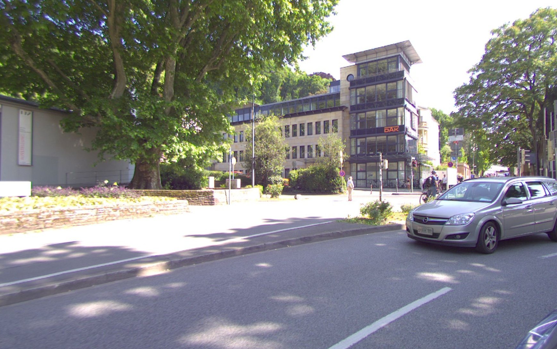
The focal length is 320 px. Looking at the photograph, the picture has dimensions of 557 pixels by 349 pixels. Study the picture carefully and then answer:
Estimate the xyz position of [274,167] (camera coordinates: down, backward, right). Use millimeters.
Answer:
(-726, -35419, -368)

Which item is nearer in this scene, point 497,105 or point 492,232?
point 492,232

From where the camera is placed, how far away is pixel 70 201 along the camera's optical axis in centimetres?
974

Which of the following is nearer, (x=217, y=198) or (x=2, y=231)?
(x=2, y=231)

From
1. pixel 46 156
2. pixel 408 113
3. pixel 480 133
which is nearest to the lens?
pixel 46 156

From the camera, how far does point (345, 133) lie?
4553cm

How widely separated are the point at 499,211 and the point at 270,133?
3114 centimetres

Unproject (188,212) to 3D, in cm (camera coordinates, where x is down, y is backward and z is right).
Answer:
(143, -1250, -350)

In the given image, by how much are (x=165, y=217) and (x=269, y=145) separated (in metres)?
24.3

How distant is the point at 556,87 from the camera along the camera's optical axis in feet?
109

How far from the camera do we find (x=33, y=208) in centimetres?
887

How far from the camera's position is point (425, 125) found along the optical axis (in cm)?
6423

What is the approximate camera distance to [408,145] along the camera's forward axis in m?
45.9

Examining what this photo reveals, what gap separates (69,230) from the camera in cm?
877

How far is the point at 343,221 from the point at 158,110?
45.1ft

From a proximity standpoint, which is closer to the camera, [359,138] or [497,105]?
[497,105]

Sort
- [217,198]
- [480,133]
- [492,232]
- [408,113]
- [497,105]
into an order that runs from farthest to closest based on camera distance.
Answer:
1. [480,133]
2. [408,113]
3. [497,105]
4. [217,198]
5. [492,232]

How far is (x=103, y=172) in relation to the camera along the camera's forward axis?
76.8 ft

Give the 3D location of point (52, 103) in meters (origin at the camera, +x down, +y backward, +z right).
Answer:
(-4.18, -19.91, -13.91)

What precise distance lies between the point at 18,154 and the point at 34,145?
1.03 metres

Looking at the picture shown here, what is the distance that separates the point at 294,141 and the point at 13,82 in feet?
119

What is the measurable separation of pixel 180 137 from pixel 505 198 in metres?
18.1

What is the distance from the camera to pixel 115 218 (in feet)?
34.0
